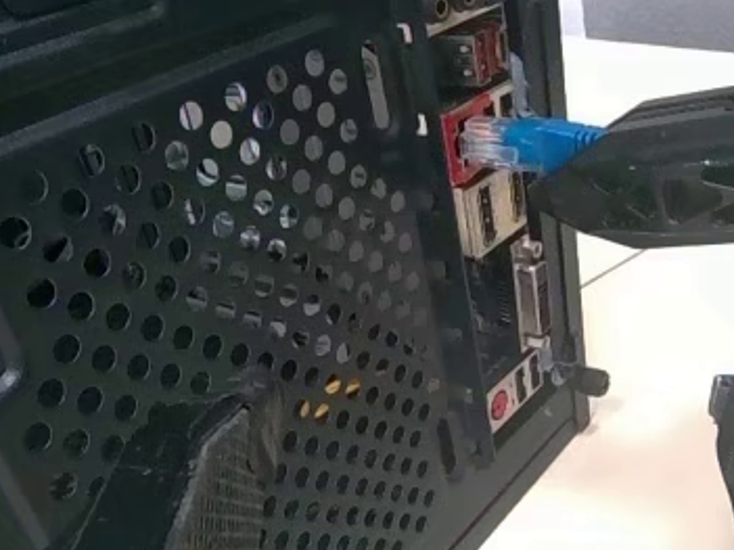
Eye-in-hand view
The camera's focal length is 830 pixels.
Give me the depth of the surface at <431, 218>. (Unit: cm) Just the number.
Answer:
21.0
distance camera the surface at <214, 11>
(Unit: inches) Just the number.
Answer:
6.1
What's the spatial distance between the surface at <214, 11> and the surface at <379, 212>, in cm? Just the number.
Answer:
6.0
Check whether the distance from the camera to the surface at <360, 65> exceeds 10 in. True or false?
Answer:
false
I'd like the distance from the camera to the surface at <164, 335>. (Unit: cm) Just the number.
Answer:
15.4
